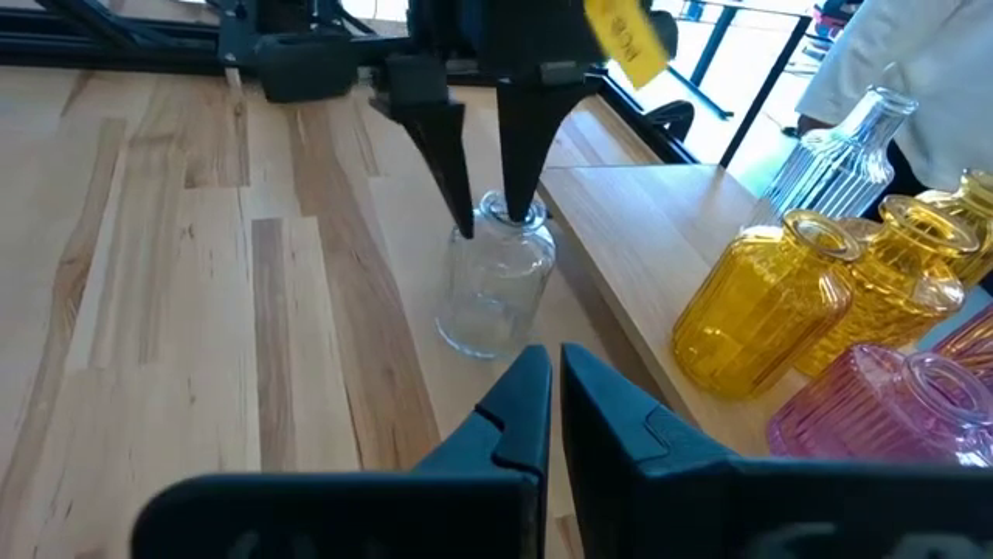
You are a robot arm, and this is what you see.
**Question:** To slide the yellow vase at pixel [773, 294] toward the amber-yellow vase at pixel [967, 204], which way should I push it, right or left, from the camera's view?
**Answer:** Right.

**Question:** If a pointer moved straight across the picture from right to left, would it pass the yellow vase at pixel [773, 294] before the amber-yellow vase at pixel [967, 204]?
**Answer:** No.

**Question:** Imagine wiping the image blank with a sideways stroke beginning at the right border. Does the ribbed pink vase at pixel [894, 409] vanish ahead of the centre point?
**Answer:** Yes.

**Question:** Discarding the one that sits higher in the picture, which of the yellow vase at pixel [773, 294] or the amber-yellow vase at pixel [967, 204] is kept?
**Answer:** The yellow vase.

